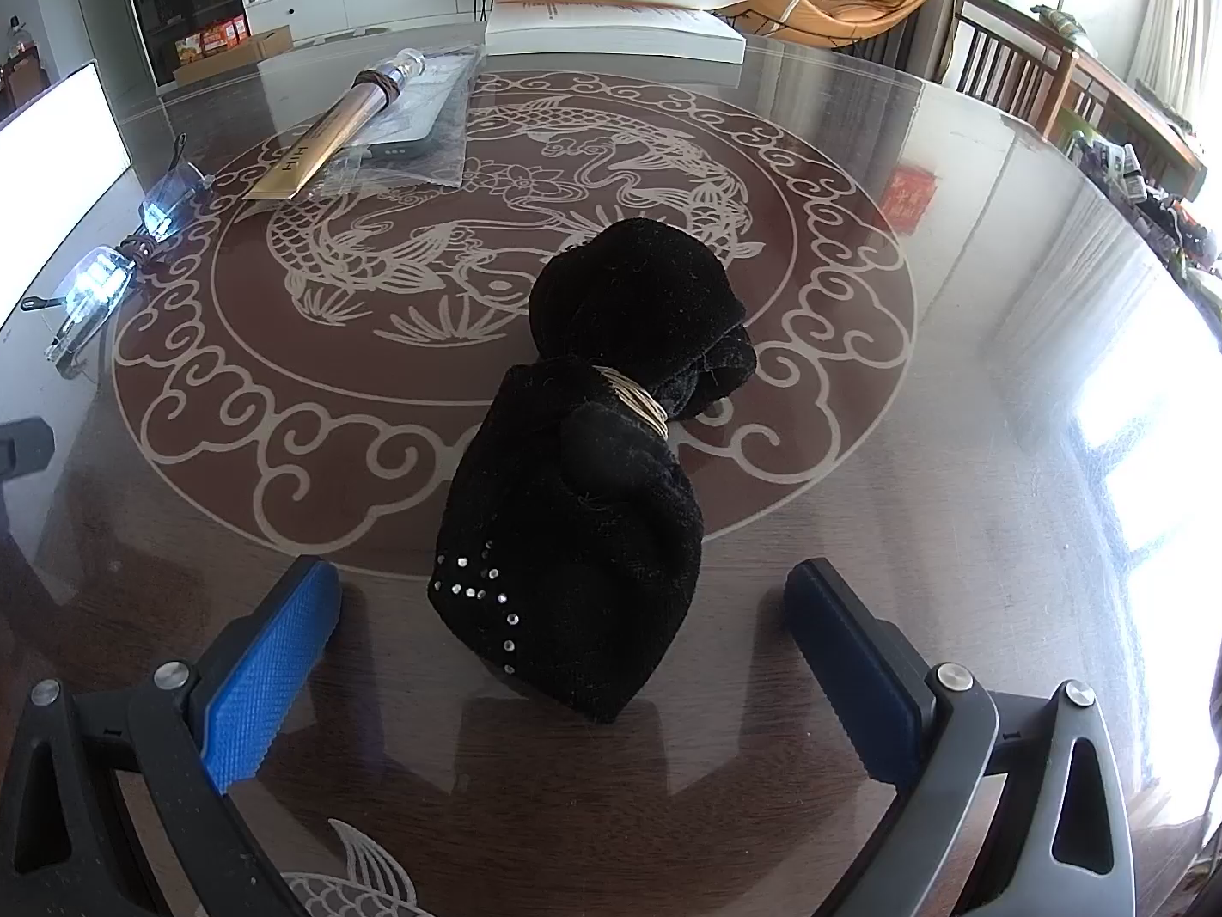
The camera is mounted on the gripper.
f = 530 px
Input: Estimate the distance from the camera to the flat white box.
Output: The camera is 33.5 cm from the flat white box.
Input: Quick one: the table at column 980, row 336 or the black velvet pouch, which is farther out from the camera?
Output: Farther: the table
Input: How wide is the black velvet pouch, for grasping purposes?
Output: Close to 4.2 cm.
